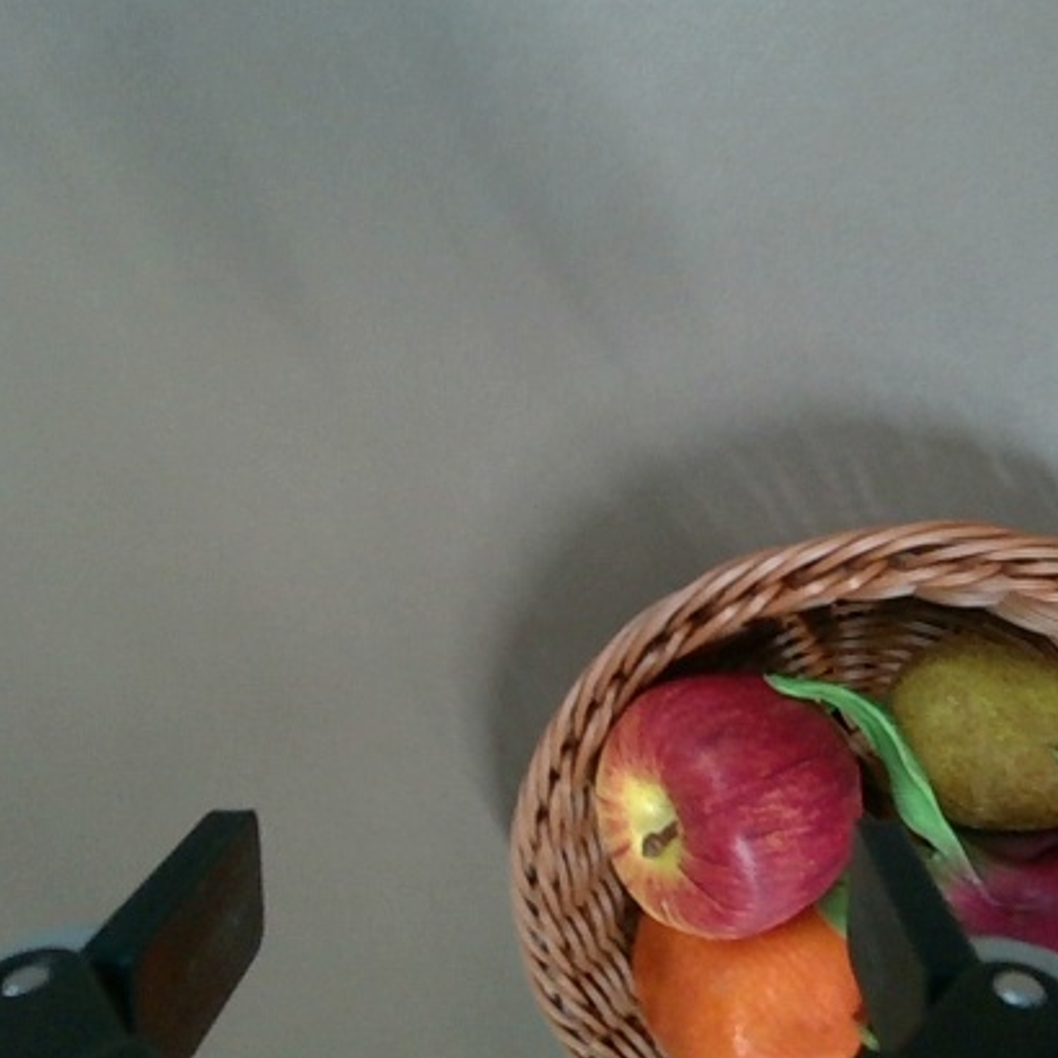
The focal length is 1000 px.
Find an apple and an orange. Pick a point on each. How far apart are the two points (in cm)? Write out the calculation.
Apple: at (728, 790), depth: about 25.4 cm
Orange: at (752, 1015), depth: about 28.6 cm
Gap in the image plane: about 7.5 cm
Depth gap = 28.6 - 25.4 = 3.2 cm
Straight-line distance = sqrt(gap in the image plane^2 + depth gap^2) = sqrt(7.5^2 + 3.2^2) = 8.2 cm
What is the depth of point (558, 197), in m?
0.323
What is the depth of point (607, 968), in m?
0.328
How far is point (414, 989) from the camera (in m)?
0.398
